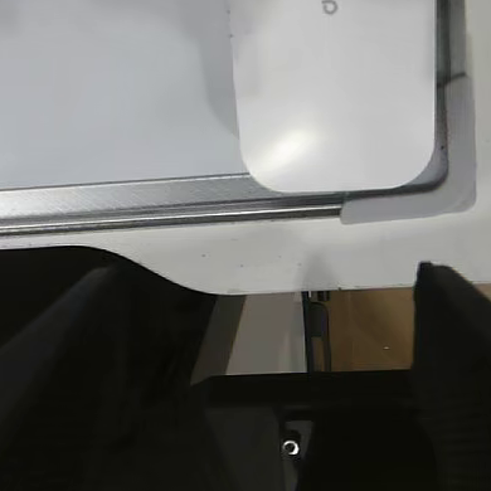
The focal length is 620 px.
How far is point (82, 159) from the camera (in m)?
0.232
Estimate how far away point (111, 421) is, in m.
0.111
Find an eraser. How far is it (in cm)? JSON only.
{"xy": [334, 37], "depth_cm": 18.2}
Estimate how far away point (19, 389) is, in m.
0.078
